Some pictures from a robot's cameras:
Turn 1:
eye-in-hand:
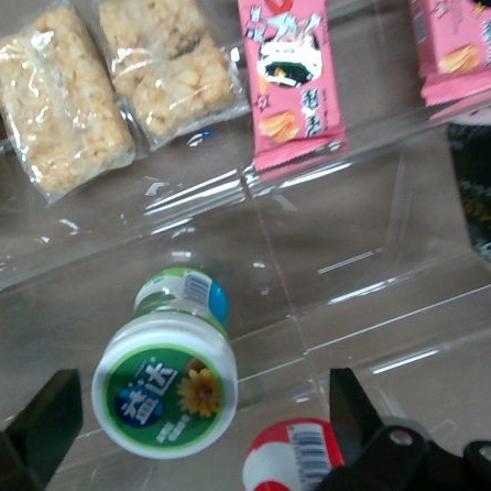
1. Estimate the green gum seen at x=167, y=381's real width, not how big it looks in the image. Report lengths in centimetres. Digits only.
5.2
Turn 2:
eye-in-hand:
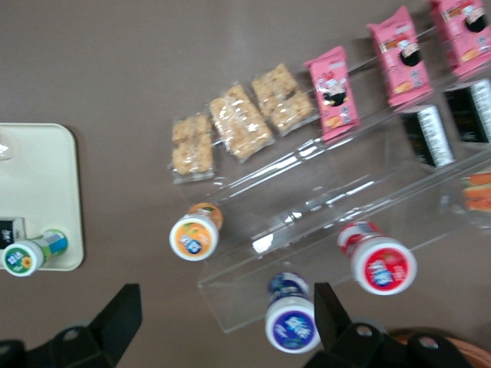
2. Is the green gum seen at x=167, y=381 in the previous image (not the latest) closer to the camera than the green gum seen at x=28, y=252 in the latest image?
Yes
